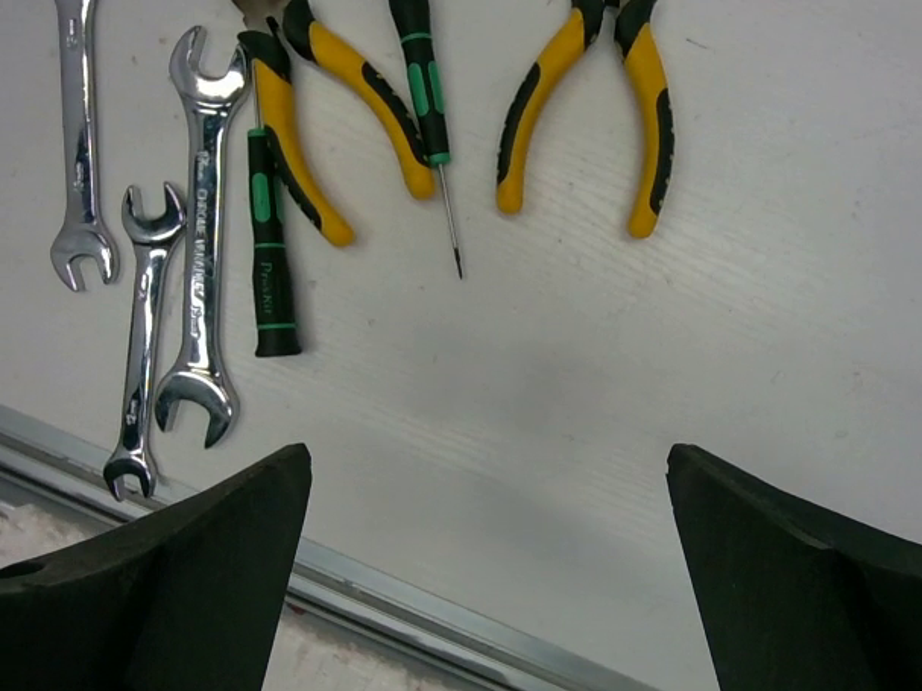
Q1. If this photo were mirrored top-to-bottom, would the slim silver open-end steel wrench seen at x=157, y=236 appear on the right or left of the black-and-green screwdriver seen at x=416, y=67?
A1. Left.

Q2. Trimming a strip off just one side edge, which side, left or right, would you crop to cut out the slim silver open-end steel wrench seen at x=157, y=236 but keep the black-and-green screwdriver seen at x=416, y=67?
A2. Left.

